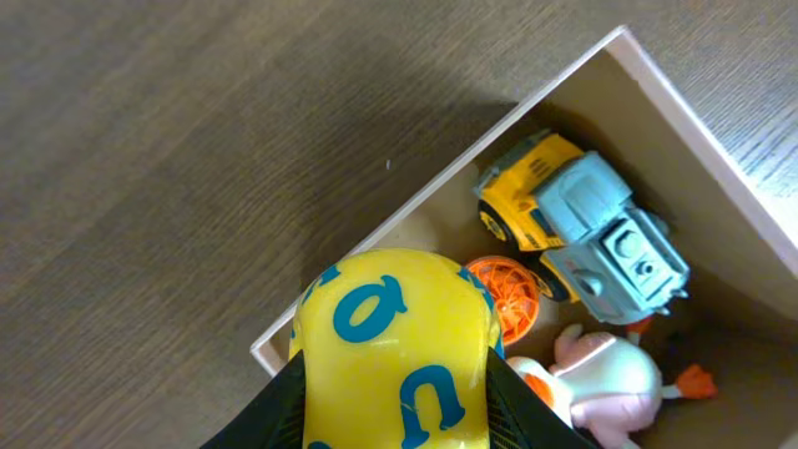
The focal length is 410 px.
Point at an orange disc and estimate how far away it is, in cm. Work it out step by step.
Location: (505, 276)
Edges: (492, 256), (528, 330)
Size in pixels = √((528 − 492)² + (330 − 256)²) = 82 px
Physical size ≈ 4.7 cm
Distance from the camera = focal length × physical size / size in pixels = 410 × 4.7 / 82 = 23.5 cm
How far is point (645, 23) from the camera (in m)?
0.261
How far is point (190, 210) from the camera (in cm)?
24.6
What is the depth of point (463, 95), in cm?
25.5
